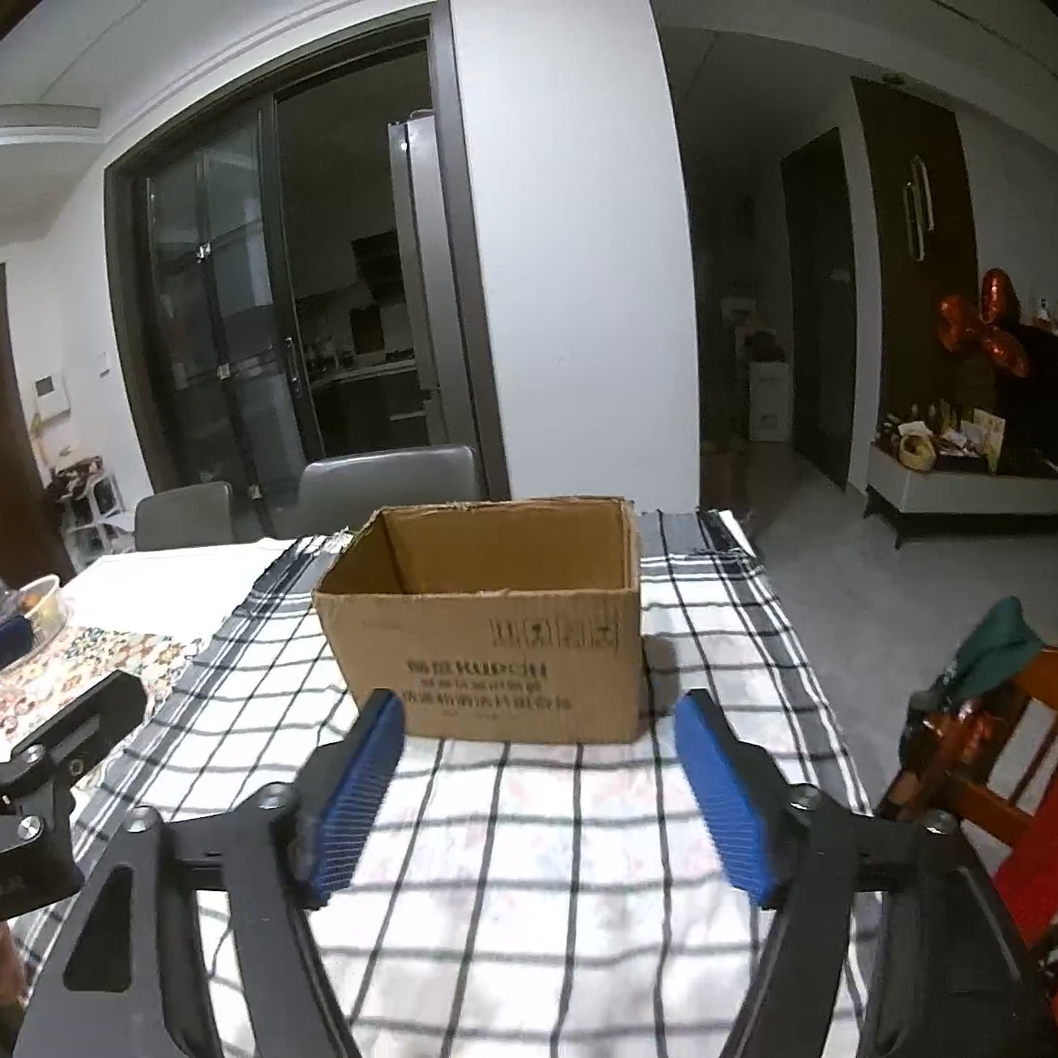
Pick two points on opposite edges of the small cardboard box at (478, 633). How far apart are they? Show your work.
Actual size ≈ 20.4 cm
Edge pixels: (473, 505), (483, 739)
Apparent size = √((483 − 473)² + (739 − 505)²) = 234 px
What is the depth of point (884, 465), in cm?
191.6
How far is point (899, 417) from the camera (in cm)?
193.7
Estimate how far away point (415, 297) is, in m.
1.534
